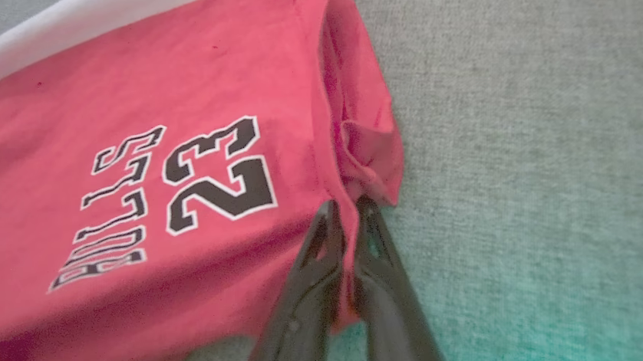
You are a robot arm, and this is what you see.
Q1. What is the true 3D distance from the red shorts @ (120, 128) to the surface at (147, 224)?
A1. Best guess: 4.6 centimetres.

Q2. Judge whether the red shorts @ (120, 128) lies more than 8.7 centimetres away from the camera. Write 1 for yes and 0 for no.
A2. 1

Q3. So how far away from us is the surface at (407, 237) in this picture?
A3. Close to 9.9 centimetres.

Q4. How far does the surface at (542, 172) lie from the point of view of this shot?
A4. It's roughly 9.7 centimetres from the lens.

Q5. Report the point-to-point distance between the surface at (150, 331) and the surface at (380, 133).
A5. Roughly 7.7 centimetres.

